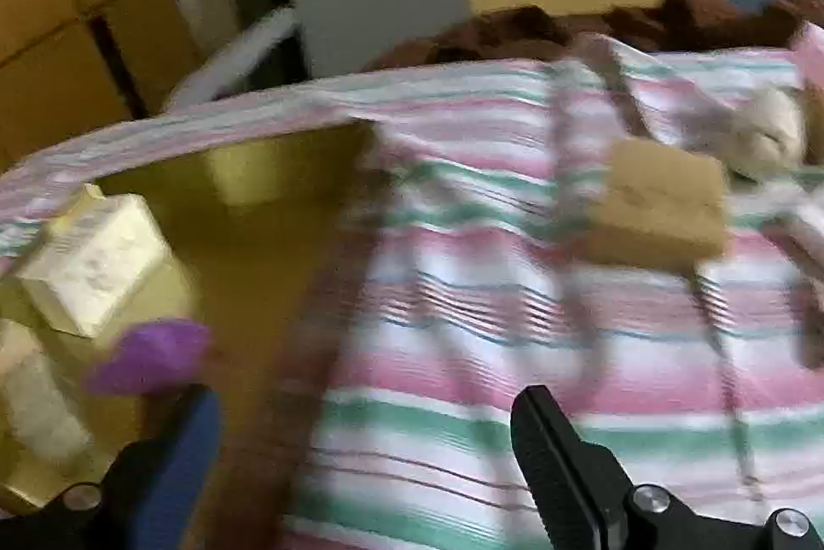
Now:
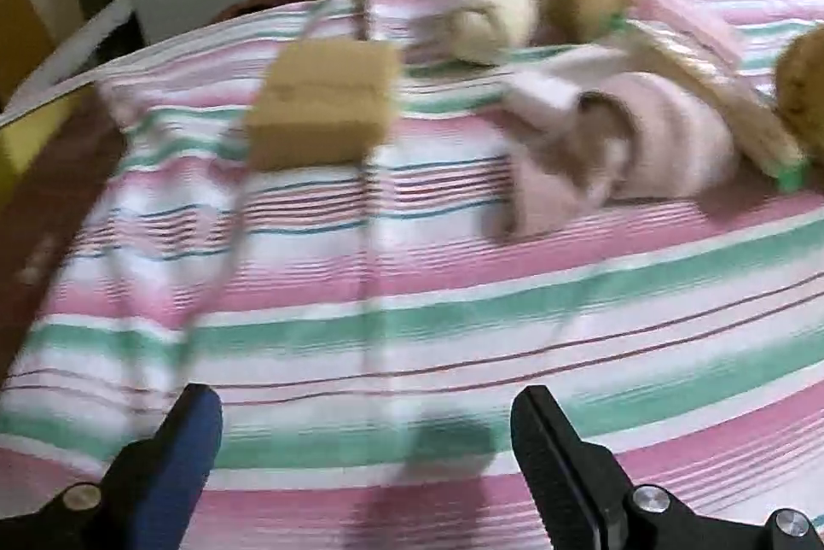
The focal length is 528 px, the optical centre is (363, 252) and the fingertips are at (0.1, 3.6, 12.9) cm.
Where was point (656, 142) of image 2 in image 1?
out of view
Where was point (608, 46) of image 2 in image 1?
out of view
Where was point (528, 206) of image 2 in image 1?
out of view
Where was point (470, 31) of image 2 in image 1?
[762, 154]
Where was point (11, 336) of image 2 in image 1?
[304, 402]
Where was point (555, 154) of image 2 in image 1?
out of view
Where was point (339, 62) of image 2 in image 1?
[673, 171]
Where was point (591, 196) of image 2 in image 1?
out of view
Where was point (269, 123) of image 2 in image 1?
[622, 225]
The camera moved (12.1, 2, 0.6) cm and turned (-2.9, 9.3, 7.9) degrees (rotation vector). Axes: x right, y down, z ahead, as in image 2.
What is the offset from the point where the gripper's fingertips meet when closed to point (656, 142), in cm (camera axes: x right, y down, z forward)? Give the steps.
Same point in image 1: out of view, so can't triangulate
Estimated depth ≈ 16.1 cm
Right of the camera ≈ 10.2 cm
Down from the camera ≈ -3.9 cm
From the fingertips = (right, down, depth) − fingertips = (10.2, -3.9, 16.1) − (0.1, 3.6, 12.9) = (10.1, -7.5, 3.2) cm
Between the fingers? no
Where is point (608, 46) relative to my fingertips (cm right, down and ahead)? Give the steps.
Same point in image 1: out of view, so can't triangulate
Estimated depth ≈ 24.5 cm
Right of the camera ≈ 13.1 cm
Down from the camera ≈ -11.1 cm
From the fingertips = (right, down, depth) − fingertips = (13.1, -11.1, 24.5) − (0.1, 3.6, 12.9) = (13.0, -14.7, 11.6) cm
Between the fingers? no
